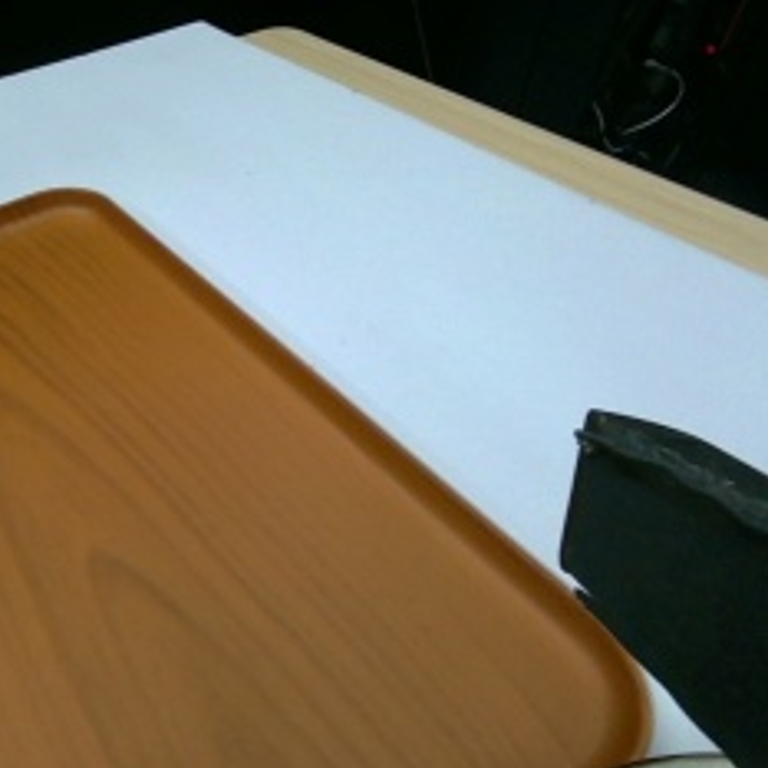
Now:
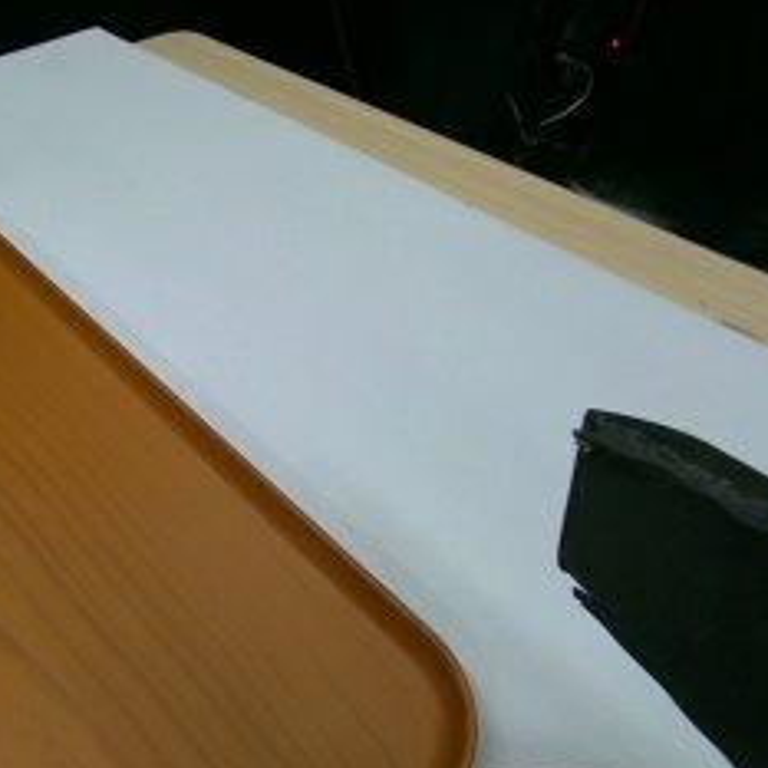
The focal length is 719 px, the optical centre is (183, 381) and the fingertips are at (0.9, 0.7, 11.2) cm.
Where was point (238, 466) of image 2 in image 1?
[381, 440]
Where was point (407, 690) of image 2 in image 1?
[568, 667]
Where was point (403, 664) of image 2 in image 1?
[562, 641]
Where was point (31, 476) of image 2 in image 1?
[171, 442]
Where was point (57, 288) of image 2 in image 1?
[188, 266]
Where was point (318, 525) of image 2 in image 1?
[465, 499]
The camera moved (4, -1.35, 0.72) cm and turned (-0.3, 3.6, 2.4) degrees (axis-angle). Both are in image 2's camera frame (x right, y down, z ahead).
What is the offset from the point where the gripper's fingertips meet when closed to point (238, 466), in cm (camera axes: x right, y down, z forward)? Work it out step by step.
Same point in image 1: (381, 440)
Lens distortion: small
With the camera's turn undone = (381, 440) rotated by (0.3, -3.6, -2.4) degrees = (335, 428)
Shift in x = 335 - 238 = 97 px
Pixels from centre = 335 - 183 = 152 px
Depth = (focal length × move right - pixels from centre × move ahead) / shift = (719 × 4 - 152 × 0.72) / 97 = (2876 - 109.44) / 97 = 2766.56 / 97 = 28.5 cm
Right of the camera = (x - centre x) × depth / focal length = (238 - 183) × 28.5 / 719 = 2.2 cm
Down from the camera = (y - centre y) × depth / focal length = (466 - 381) × 28.5 / 719 = 3.4 cm
From the fingertips = (right, down, depth) - fingertips = (2.2, 3.4, 28.5) - (0.9, 0.7, 11.2) = (1.3, 2.7, 17.3) cm
Would the fingertips close on that exact spot? no
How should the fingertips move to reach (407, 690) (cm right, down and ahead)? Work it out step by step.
Same point in image 1: (568, 667)
Lens distortion: small
With the camera's turn undone = (568, 667) rotated by (0.3, -3.6, -2.4) degrees = (522, 639)
Shift in x = 522 - 407 = 115 px
Pixels from centre = 522 - 183 = 339 px
Depth = (focal length × move right - pixels from centre × move ahead) / shift = (719 × 4 - 339 × 0.72) / 115 = (2876 - 244.08) / 115 = 2631.92 / 115 = 22.9 cm
Right of the camera = (x - centre x) × depth / focal length = (407 - 183) × 22.9 / 719 = 7.1 cm
Down from the camera = (y - centre y) × depth / focal length = (690 - 381) × 22.9 / 719 = 9.8 cm
From the fingertips = (right, down, depth) - fingertips = (7.1, 9.8, 22.9) - (0.9, 0.7, 11.2) = (6.2, 9.1, 11.7) cm
Would the fingertips close on that exact spot? no
